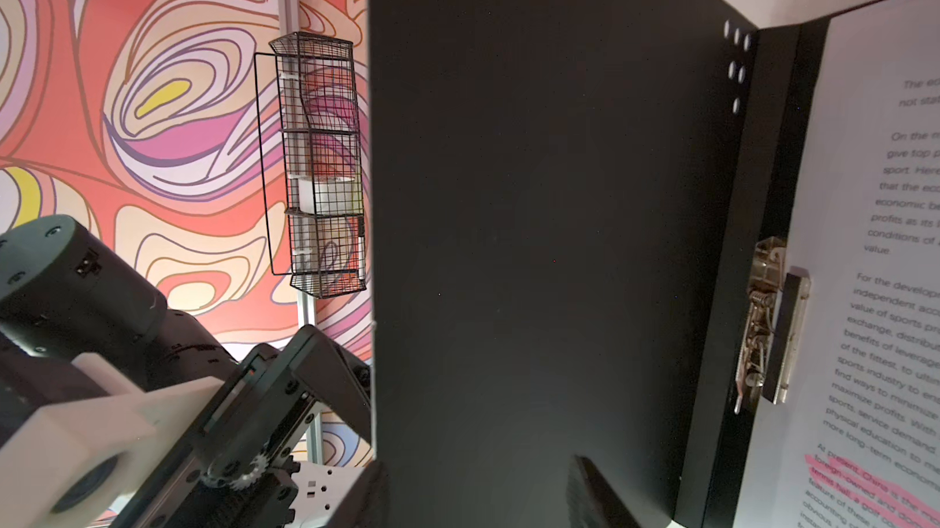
<question>Figure out the three-component gripper-frame offset to the black binder at (538, 214). Measure in cm. Roughly is fine. Say it as you would aloud.</question>
<answer>Right: two centimetres, up: four centimetres, forward: five centimetres.</answer>
